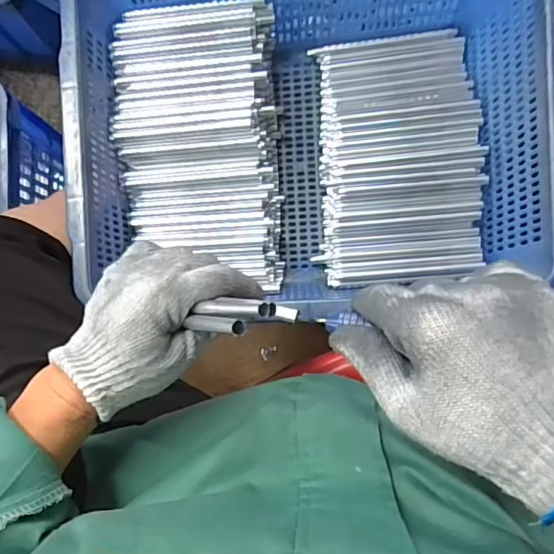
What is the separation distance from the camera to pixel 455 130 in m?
0.56

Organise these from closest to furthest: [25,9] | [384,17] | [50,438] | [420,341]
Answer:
[420,341] < [50,438] < [384,17] < [25,9]

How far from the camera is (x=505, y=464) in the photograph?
0.717ft

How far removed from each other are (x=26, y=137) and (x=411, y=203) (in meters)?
0.50

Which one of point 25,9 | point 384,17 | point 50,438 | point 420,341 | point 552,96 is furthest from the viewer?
point 25,9

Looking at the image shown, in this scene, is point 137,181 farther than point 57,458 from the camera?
Yes

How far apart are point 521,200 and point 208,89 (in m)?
0.32

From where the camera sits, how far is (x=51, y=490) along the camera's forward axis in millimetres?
271

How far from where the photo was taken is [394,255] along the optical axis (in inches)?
21.27

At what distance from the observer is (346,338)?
280 mm

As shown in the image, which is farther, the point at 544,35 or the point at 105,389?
the point at 544,35

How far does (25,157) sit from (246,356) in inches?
17.16

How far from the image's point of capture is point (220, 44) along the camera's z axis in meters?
0.54

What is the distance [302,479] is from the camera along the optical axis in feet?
1.02

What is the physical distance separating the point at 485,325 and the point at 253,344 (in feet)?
2.01

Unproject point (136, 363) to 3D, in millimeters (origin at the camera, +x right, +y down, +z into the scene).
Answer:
(-86, 54, 294)

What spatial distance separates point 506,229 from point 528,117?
0.10 m

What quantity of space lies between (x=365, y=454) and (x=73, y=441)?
18.3 centimetres

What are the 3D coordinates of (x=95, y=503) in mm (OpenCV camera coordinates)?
(-133, 165, 337)

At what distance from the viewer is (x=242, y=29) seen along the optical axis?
21.25 inches

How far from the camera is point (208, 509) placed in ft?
0.82

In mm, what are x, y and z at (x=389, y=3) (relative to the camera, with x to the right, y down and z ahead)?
(115, -286, 594)

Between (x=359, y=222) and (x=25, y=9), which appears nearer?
(x=359, y=222)
